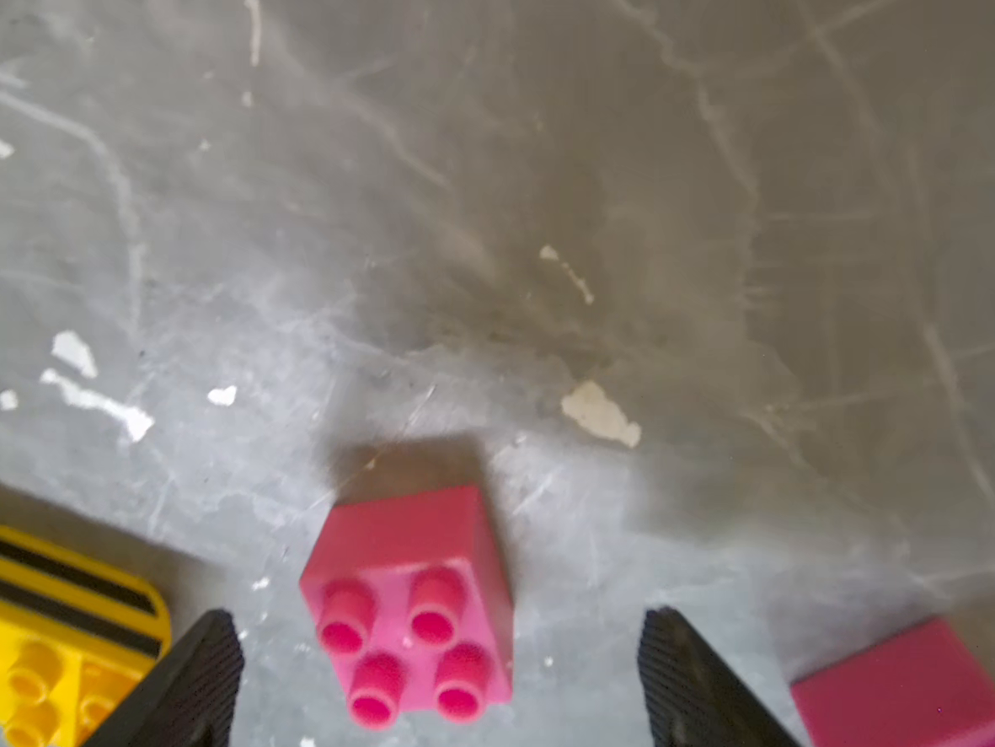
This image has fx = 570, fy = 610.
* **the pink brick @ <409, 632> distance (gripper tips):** 0.004 m
